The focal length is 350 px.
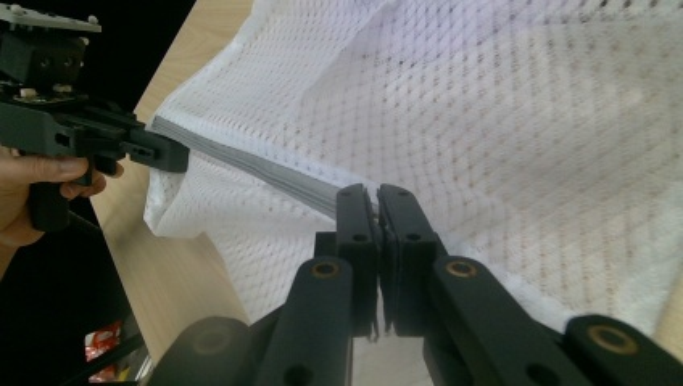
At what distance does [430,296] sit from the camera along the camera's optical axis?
0.249 ft

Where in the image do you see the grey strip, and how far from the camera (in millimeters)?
(260,169), 174 millimeters

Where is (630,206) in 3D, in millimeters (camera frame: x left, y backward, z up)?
(-92, -111, -4)

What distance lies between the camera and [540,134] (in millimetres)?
129

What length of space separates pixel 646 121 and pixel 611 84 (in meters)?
0.017

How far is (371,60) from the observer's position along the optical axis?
18.8 centimetres

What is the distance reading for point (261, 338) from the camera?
6.2cm

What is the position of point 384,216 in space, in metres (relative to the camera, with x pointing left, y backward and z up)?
(-0.011, -0.089, -0.006)

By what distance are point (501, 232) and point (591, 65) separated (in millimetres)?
67

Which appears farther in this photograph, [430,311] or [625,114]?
[625,114]

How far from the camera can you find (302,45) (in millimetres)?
234

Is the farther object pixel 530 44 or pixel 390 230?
pixel 530 44

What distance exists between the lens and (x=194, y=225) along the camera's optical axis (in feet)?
0.720

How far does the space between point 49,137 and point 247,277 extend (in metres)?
0.140

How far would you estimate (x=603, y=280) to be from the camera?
0.358 feet

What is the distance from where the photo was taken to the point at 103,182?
0.275m

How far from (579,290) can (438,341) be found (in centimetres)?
6.3

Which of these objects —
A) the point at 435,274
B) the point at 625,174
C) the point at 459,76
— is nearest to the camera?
the point at 435,274
